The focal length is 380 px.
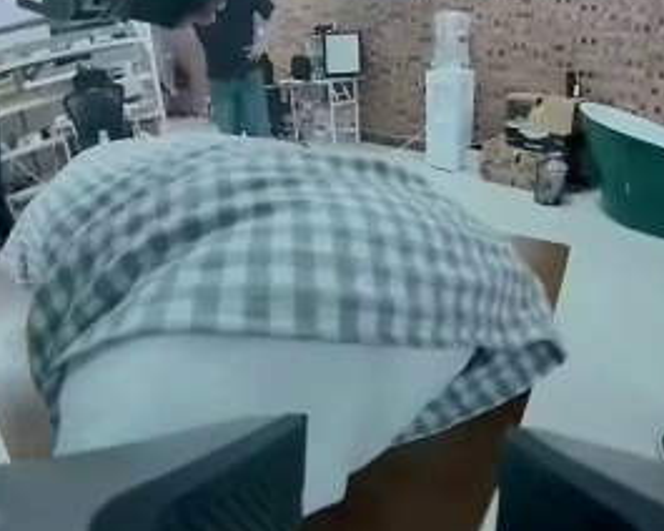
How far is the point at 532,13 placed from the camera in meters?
2.464

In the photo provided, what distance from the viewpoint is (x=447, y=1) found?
9.827ft

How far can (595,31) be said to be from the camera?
215.6cm

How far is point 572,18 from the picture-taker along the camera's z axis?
2.245 meters

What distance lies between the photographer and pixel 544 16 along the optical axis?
7.860ft

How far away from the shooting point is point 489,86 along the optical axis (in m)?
3.043

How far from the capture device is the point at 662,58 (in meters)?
1.864
